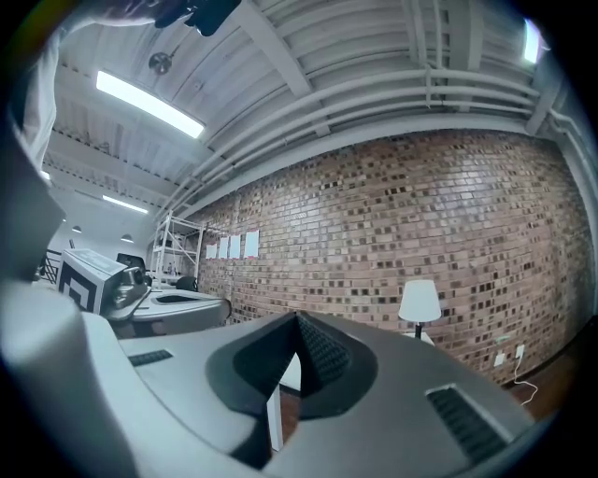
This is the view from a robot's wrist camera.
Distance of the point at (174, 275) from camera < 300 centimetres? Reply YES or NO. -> YES
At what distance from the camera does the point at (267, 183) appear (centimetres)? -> It's about 156.7 centimetres away.
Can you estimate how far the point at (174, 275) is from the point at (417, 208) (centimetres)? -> Just about 297.6 centimetres.
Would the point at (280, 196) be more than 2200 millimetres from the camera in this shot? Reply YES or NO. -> NO
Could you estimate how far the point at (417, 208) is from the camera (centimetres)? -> About 80.9 centimetres from the camera.
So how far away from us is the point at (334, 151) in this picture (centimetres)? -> Depth: 123.2 centimetres.
